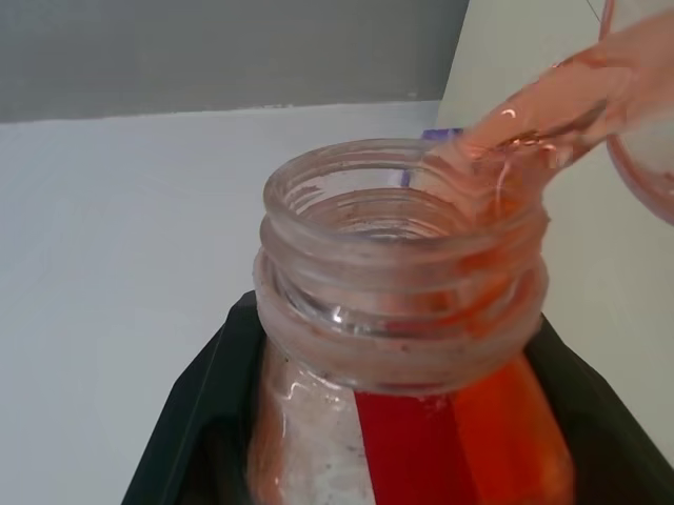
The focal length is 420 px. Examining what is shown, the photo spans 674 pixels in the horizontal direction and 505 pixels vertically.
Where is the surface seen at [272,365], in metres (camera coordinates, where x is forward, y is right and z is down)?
(0.069, -0.010, 0.018)

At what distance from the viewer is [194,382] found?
0.066 m

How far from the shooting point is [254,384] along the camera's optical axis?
6.6 cm

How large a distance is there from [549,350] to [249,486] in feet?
0.182

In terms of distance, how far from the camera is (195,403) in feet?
0.204

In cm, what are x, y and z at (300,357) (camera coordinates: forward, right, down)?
(6.8, -0.6, 1.7)

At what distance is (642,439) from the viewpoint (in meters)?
0.063

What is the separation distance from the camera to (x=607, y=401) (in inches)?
2.61

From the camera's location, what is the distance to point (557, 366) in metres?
0.070

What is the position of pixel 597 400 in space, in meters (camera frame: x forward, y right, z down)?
(0.066, 0.042, 0.023)

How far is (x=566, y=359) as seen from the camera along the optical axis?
2.82 inches

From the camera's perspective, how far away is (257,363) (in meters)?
0.068

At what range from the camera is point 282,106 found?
832 mm
